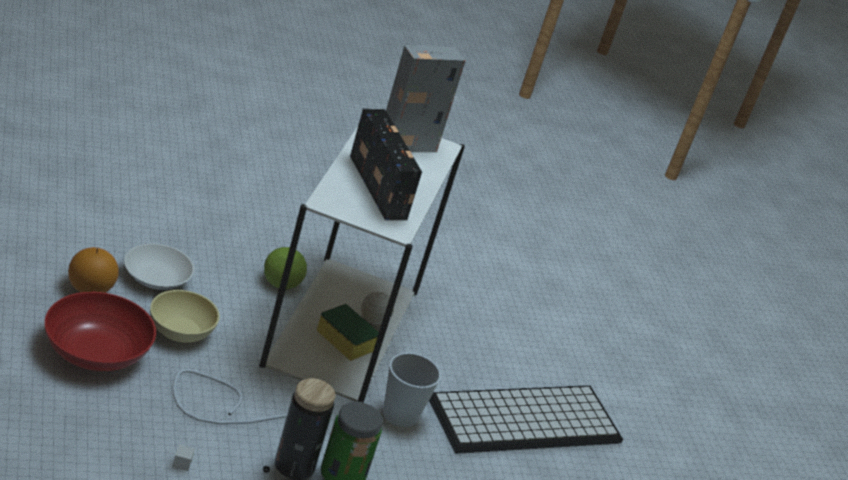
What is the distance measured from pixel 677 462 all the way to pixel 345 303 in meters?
0.611

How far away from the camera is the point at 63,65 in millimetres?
2978

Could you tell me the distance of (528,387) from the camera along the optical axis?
99.51 inches

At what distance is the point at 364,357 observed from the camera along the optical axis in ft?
8.107

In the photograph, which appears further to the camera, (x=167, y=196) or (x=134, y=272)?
(x=167, y=196)

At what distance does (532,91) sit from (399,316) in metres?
0.951

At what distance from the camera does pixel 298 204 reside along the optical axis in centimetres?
279.4

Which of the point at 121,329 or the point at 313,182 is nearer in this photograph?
the point at 121,329

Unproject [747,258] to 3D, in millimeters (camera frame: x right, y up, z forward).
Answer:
(651, -37, 3056)

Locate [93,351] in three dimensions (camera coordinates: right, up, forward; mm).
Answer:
(-504, -170, 2315)

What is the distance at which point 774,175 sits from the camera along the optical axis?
338.1cm

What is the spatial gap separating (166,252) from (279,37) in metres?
0.902

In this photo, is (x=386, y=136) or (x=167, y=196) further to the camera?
(x=167, y=196)

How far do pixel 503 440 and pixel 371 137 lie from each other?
1.700ft

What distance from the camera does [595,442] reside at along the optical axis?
244.3 centimetres

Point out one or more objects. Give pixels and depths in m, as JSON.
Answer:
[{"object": "bowl", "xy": [159, 266], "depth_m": 2.529}]

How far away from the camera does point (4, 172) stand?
2.638 metres

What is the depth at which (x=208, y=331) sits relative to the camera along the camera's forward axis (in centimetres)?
237.1
